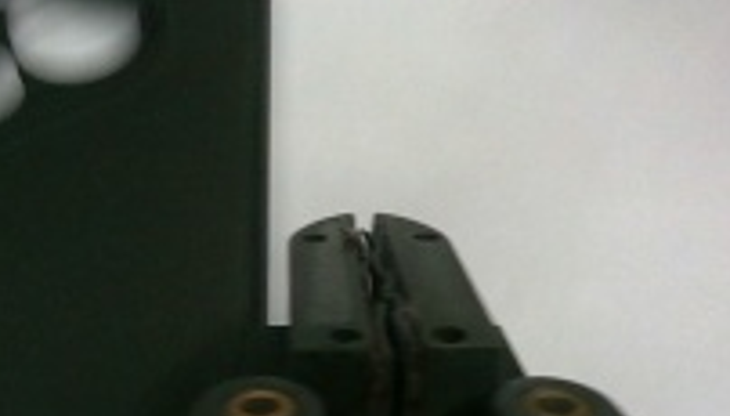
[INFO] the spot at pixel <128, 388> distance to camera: 4.9 inches
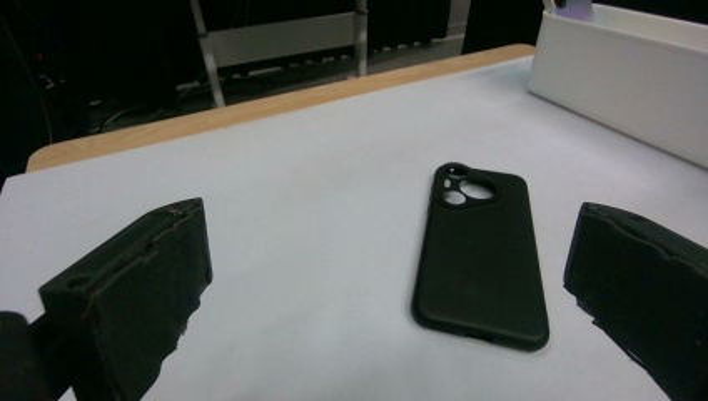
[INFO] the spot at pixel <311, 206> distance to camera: 11.5 inches
